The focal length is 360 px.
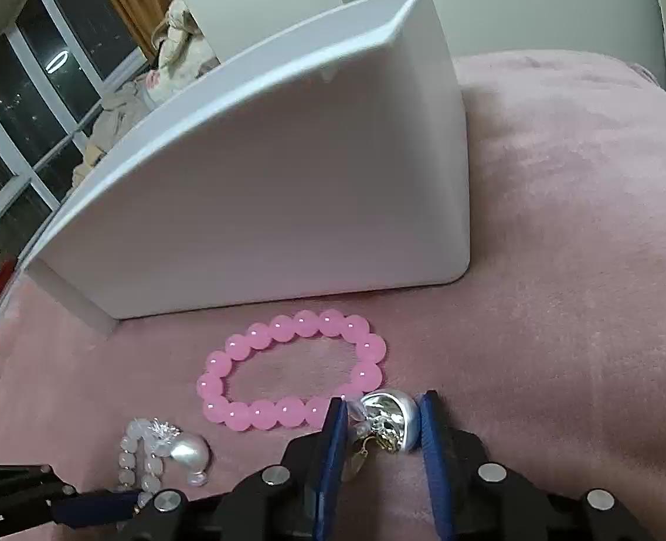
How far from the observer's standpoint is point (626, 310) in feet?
0.26

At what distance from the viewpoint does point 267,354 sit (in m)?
0.16

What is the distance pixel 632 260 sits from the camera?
8.6 cm

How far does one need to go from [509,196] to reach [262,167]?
102 mm

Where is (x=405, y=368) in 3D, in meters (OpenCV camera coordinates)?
(0.025, 0.034, 0.120)

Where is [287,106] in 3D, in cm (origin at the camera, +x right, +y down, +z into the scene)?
(-1.2, -4.0, 8.2)

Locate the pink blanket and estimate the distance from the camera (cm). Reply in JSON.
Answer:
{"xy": [619, 275], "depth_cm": 8.7}

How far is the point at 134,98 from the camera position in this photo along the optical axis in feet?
4.54

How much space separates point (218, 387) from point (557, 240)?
0.509 feet

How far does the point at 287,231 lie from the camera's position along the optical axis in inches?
5.00

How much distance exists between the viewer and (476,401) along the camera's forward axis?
3.82 inches

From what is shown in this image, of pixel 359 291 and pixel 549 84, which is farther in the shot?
pixel 549 84

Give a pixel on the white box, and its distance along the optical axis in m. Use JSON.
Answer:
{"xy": [280, 188], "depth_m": 0.109}

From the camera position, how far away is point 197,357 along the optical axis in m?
0.18

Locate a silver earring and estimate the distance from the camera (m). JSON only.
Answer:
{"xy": [394, 423], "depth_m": 0.104}

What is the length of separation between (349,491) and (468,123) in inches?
8.01

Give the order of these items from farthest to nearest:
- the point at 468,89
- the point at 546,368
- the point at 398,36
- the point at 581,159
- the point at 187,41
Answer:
the point at 187,41
the point at 468,89
the point at 581,159
the point at 546,368
the point at 398,36

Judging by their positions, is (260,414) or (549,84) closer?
(260,414)

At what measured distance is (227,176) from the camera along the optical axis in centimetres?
10.8

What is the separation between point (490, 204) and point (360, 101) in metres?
0.09

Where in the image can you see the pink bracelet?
[291, 369]
